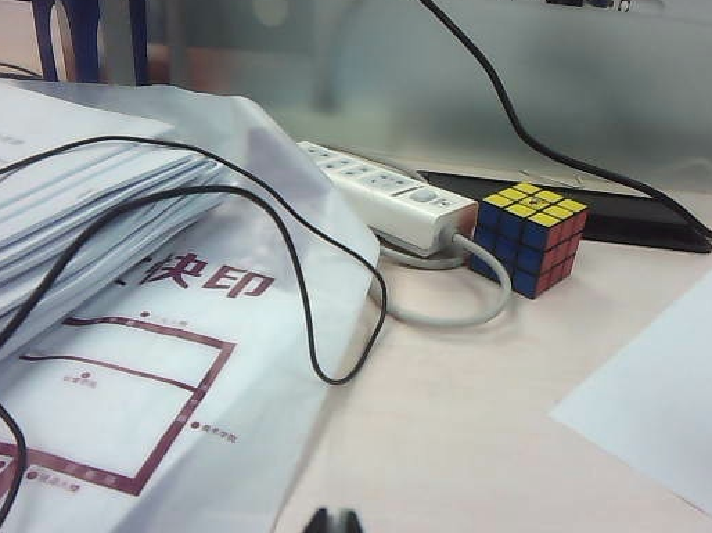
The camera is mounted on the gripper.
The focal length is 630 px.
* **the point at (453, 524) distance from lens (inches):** 11
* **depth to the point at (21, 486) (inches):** 10
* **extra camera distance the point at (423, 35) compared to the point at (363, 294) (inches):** 9
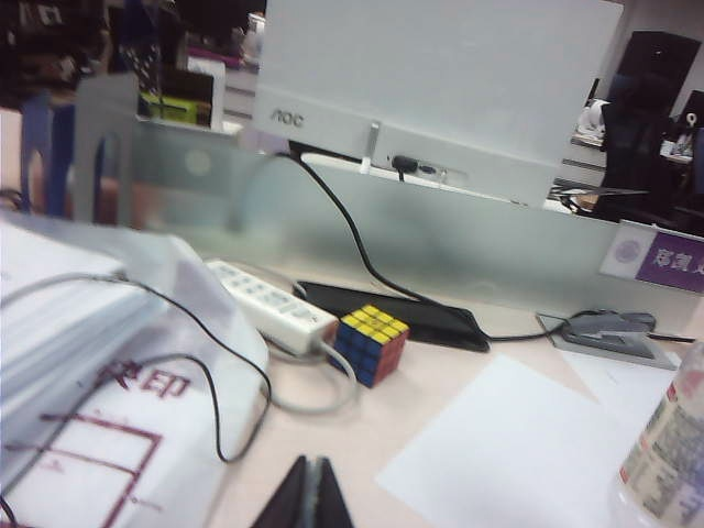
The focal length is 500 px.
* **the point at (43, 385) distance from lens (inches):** 14
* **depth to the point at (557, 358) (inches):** 26
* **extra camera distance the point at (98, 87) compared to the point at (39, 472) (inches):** 8
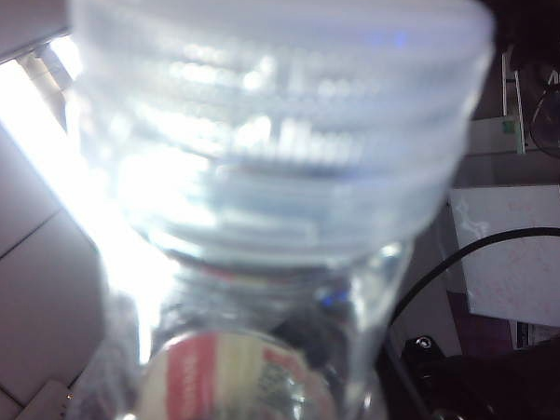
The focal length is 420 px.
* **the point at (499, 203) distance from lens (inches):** 95
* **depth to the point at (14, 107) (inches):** 64
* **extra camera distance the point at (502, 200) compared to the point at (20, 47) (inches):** 30
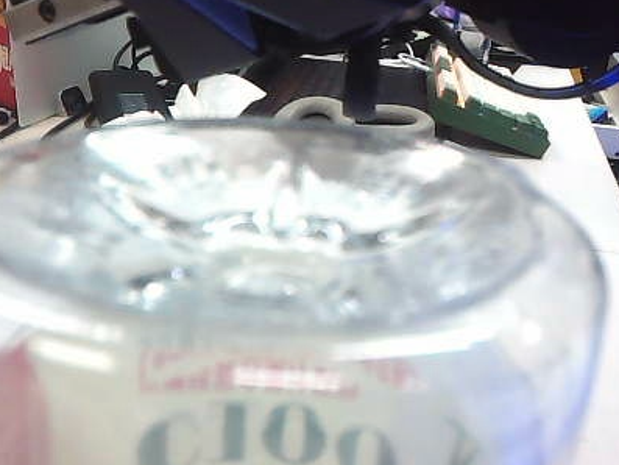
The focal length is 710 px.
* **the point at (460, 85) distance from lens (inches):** 29
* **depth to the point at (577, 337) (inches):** 16
